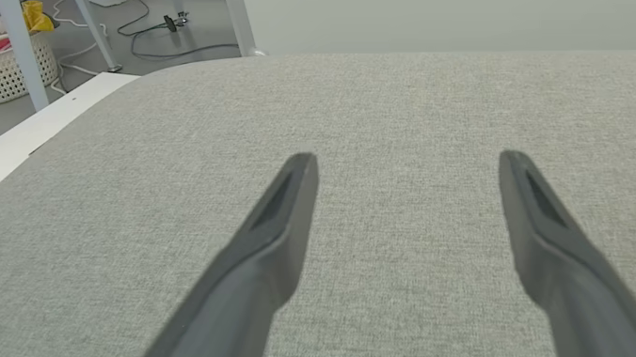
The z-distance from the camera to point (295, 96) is 375 millimeters.
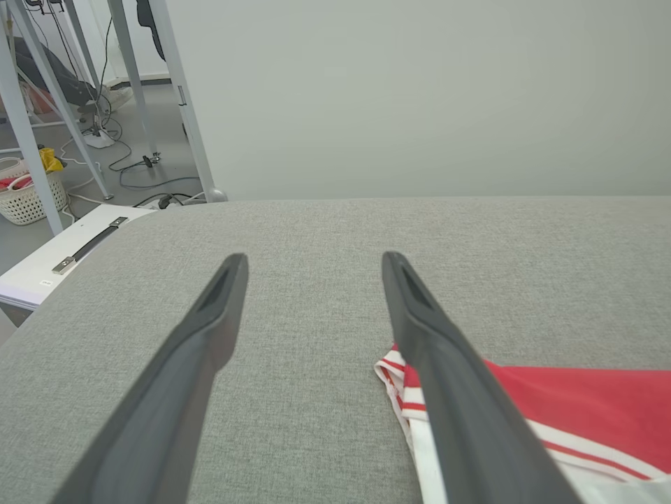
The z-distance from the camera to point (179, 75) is 576 millimeters.
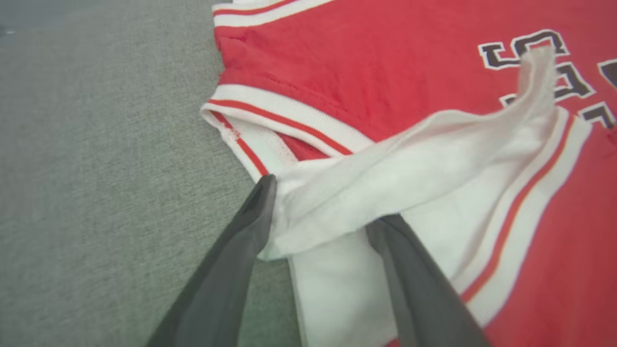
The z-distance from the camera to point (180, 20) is 160 millimeters.
